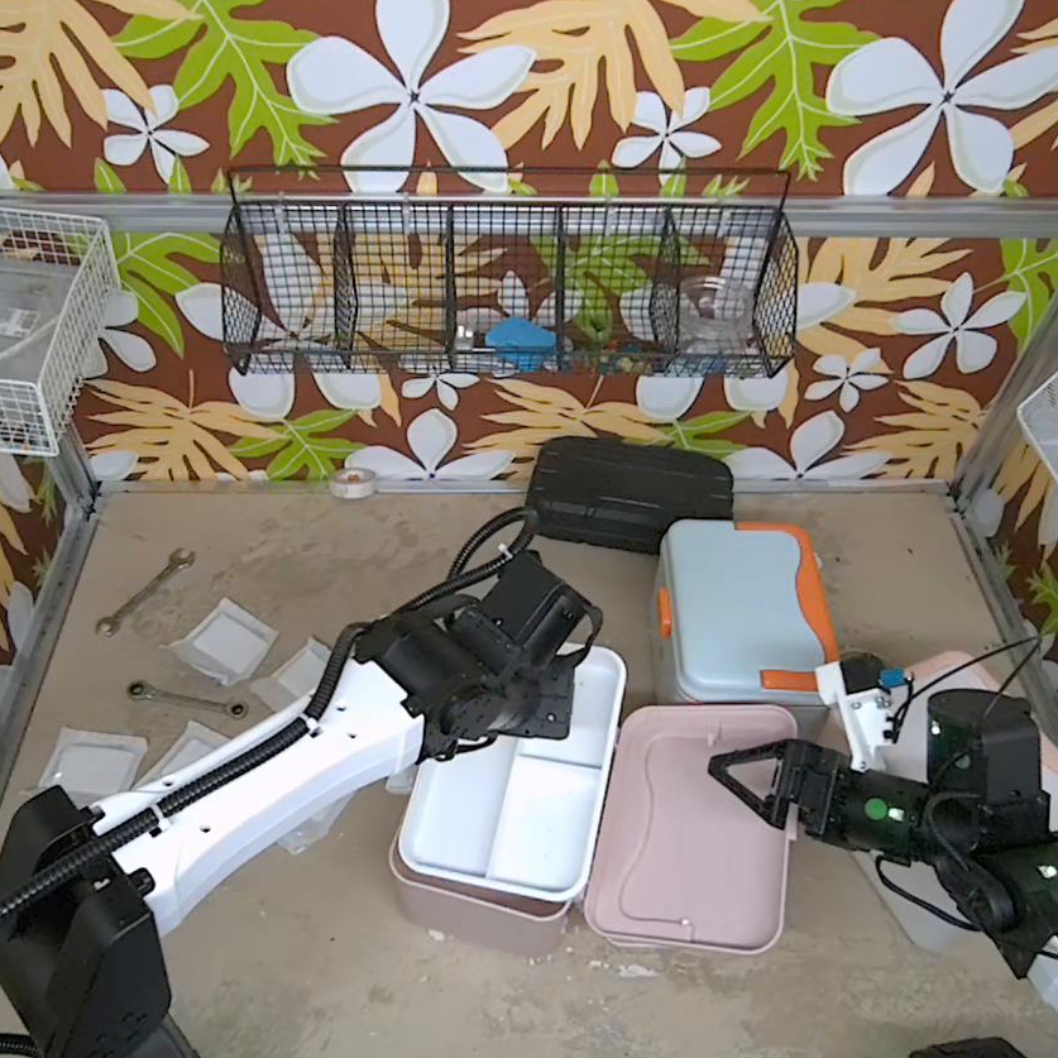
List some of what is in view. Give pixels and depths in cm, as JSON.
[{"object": "blue item in black basket", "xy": [525, 345], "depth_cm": 96.4}, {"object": "black hard case", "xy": [626, 492], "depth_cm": 112.1}, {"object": "silver open-end wrench", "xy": [177, 558], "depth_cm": 115.6}, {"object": "silver ratchet wrench", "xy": [140, 690], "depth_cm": 103.1}]
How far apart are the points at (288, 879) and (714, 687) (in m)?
0.45
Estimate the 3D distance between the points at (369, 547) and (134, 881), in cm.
76.3
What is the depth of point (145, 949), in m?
0.43
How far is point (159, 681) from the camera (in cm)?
104.3
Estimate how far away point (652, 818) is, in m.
0.81
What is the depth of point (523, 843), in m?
0.77
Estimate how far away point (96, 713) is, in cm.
101.8
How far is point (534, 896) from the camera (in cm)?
70.8
